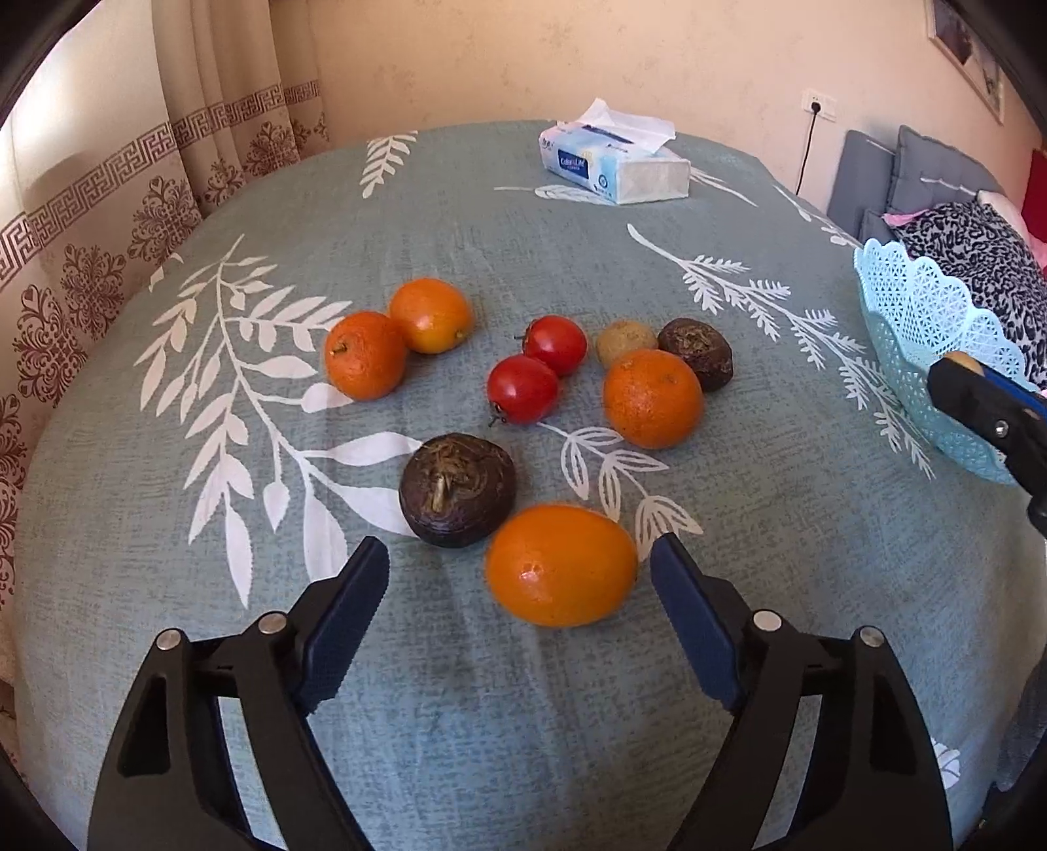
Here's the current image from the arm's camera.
Question: Figure out whether the tan round fruit @ (627,335) or the dark brown fruit @ (459,480) is nearer the camera.
Answer: dark brown fruit

Question: How far should the jaws open to grab the dark brown fruit @ (459,480), in mm? Number only.
Answer: 38

